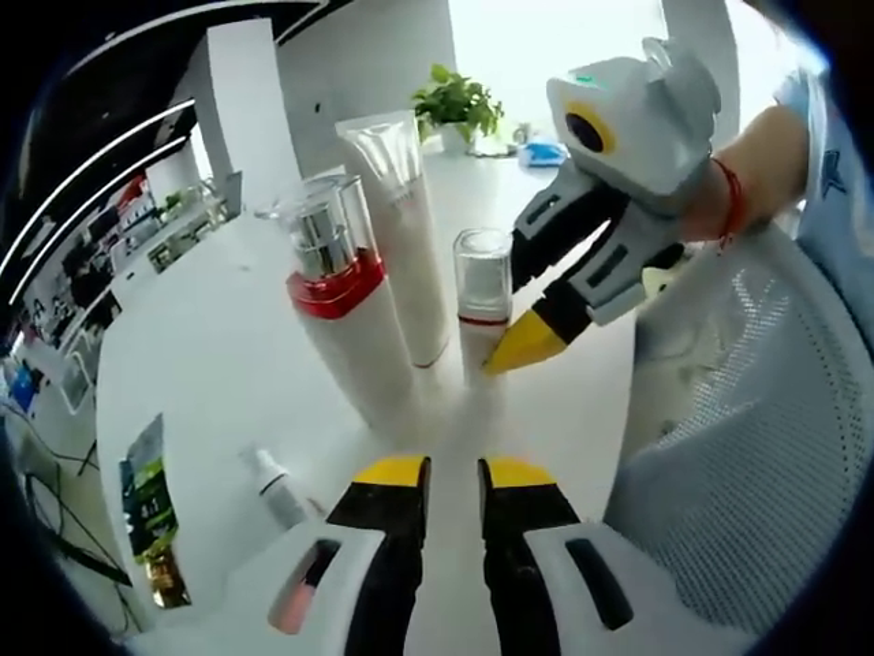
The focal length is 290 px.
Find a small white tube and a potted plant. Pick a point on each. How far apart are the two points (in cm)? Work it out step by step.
Small white tube: pixel (481, 249), depth ≈ 13.3 cm
Potted plant: pixel (454, 105), depth ≈ 84.4 cm
Difference in the image plane ≈ 78.5 cm
Depth difference = 84.4 − 13.3 = 71.1 cm
Total distance = √(difference in the image plane² + depth difference²) = √(78.5² + 71.1²) = 105.9 cm
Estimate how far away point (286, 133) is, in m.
2.040
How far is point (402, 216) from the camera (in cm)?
12.9
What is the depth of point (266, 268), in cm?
42.3
